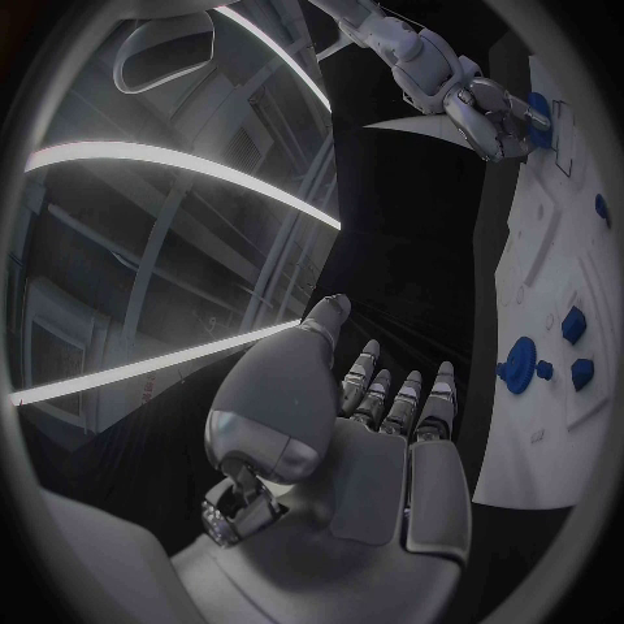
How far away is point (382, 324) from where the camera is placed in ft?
3.860

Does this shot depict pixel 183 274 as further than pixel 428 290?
Yes

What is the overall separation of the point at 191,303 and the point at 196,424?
1919 millimetres

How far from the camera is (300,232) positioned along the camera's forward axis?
2899 millimetres

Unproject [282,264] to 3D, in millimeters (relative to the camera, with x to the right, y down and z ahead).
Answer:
(-499, -609, 2709)

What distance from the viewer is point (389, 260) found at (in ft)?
4.491

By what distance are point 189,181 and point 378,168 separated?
1908 millimetres

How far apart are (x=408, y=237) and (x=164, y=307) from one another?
113.87 inches

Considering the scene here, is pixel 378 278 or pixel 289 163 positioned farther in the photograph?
pixel 289 163

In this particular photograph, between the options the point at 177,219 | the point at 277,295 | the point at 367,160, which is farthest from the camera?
the point at 277,295

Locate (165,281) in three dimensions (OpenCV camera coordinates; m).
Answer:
(-1.895, -0.317, 1.757)

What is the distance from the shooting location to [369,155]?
1.204 m

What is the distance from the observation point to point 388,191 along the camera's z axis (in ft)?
4.183

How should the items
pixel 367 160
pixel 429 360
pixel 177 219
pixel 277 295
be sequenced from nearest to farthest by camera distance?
1. pixel 429 360
2. pixel 367 160
3. pixel 177 219
4. pixel 277 295

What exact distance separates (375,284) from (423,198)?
0.687 m

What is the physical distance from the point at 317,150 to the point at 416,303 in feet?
9.566

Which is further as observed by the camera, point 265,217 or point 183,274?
point 265,217

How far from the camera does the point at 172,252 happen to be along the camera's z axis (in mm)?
1716

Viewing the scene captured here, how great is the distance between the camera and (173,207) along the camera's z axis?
1.375 metres

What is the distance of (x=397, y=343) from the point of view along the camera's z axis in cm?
106.7

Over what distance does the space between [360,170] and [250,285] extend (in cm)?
213.9

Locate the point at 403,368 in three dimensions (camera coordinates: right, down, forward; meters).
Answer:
(0.548, 0.275, 0.974)

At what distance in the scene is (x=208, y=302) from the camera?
231.3 cm
